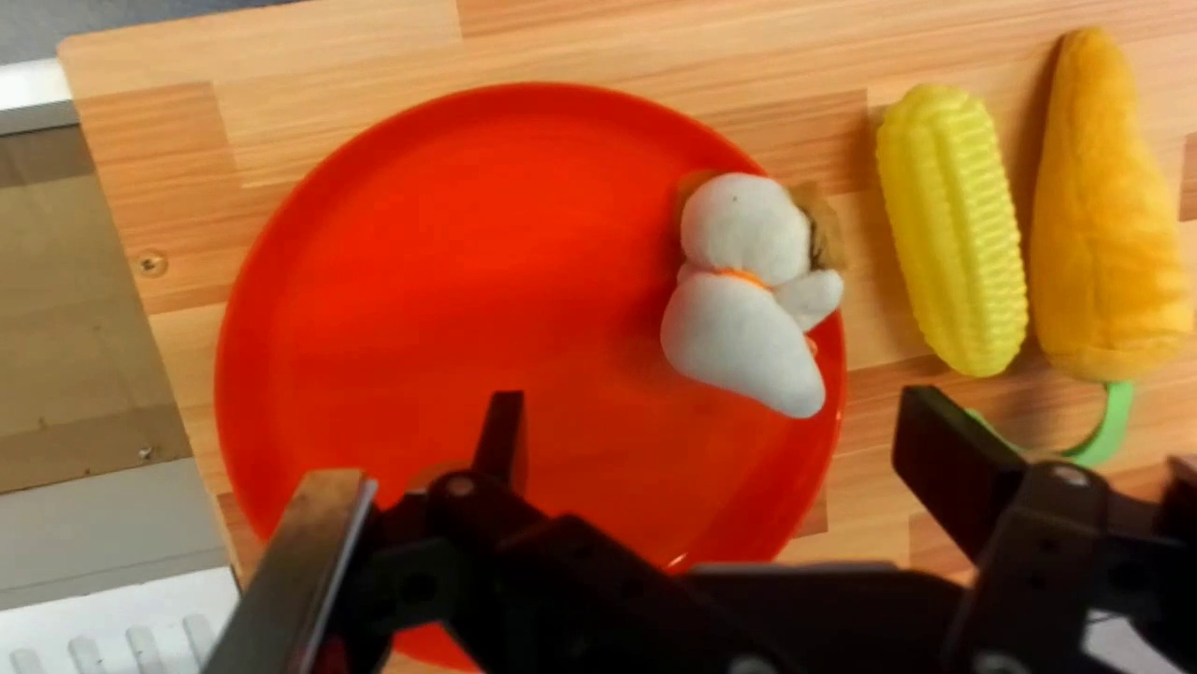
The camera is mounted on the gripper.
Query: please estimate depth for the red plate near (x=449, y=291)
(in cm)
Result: 21.2
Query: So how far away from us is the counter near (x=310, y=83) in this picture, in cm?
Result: 19.8
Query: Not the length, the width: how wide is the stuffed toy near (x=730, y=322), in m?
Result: 0.048
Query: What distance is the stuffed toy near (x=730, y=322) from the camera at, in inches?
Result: 7.5
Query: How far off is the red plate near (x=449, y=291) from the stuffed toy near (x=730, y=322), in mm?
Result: 86
